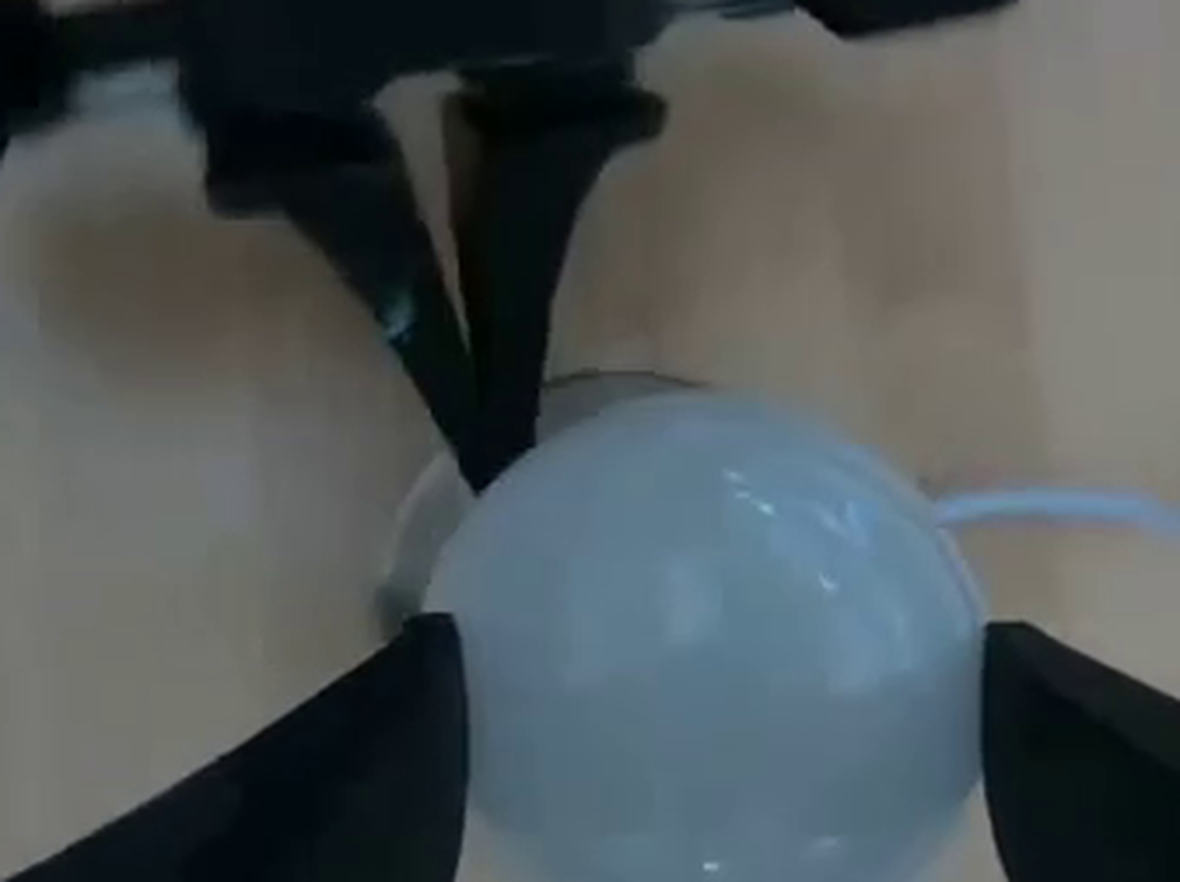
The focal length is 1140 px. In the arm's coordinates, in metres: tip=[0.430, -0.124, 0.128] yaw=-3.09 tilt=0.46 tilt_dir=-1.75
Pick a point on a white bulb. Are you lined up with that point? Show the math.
White bulb: pixel (705, 586)
Spot straight below the gripper: (714, 656)
Offset right in the image ≈ -0.002 m
Offset up in the image ≈ 0.006 m
Image right, in the arm's axes = (cos(yaw), sin(yaw)) = (cos(-3.09), sin(-3.09)) = (-0.999, -0.052)
Image up, in the arm's axes = (-sin(yaw), cos(yaw)) = (0.052, -0.999)
Move = offset right × image right + offset up × image up = -0.002 × (-0.999, -0.052) + 0.006 × (0.052, -0.999) = (0.002, -0.006) m
Goal = tip + move = (0.430, -0.124) + (0.002, -0.006) = (0.432, -0.130) m
Distance to move = √(0.002² + (-0.006)²) = 0.006 m
Lined up (within 0.02 m)? 0.006 < 0.02, so yes
